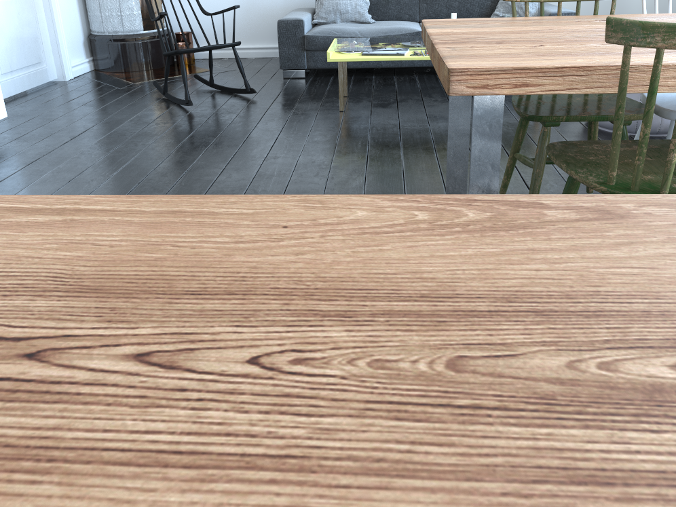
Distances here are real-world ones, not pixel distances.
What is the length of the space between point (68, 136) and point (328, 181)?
1774 millimetres

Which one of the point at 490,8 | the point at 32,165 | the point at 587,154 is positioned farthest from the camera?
the point at 490,8

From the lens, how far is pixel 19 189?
2.71 m

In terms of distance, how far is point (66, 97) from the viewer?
4.45 metres

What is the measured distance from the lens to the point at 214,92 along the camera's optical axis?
4.45 m

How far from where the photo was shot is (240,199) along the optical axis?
205mm

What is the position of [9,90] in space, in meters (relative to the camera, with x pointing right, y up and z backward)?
(-2.50, 1.23, -4.42)

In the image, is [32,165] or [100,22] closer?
[32,165]

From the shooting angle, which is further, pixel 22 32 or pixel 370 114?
pixel 22 32

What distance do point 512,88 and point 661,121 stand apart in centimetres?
223

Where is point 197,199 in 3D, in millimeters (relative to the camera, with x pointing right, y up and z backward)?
(-49, 19, -207)

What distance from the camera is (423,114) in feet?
12.1

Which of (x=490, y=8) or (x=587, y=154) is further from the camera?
(x=490, y=8)

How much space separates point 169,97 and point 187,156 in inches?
55.5

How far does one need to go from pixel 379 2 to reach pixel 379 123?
2.22 m

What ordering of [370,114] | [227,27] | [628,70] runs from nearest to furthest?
[628,70] < [370,114] < [227,27]

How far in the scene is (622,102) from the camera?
122cm

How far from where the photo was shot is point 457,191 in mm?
2299

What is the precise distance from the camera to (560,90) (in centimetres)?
127

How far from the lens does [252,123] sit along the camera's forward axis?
3.60 metres

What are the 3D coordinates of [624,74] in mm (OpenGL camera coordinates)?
(583, 362, -1181)

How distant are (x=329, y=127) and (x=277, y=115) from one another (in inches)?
19.1

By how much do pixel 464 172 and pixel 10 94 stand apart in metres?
3.79
